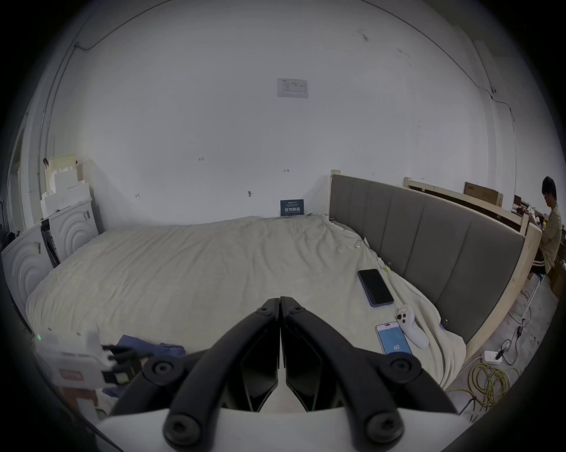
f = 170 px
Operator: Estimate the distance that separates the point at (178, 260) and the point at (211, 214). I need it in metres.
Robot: 0.608 metres
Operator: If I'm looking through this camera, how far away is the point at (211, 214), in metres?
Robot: Close to 1.188 metres.
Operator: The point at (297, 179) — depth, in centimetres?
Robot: 118.9 centimetres from the camera.
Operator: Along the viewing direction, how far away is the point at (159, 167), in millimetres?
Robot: It's 999 millimetres away.
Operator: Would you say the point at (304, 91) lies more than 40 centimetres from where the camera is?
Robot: Yes.
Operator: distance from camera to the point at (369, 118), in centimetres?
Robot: 107.4 centimetres from the camera.
